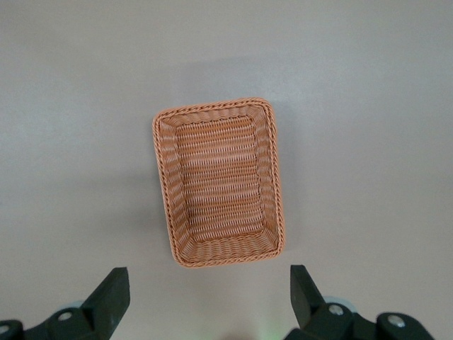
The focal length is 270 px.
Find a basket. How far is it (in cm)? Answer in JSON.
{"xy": [216, 148], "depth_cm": 60.3}
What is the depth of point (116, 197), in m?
0.618
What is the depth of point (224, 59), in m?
0.577
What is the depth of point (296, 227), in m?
0.631
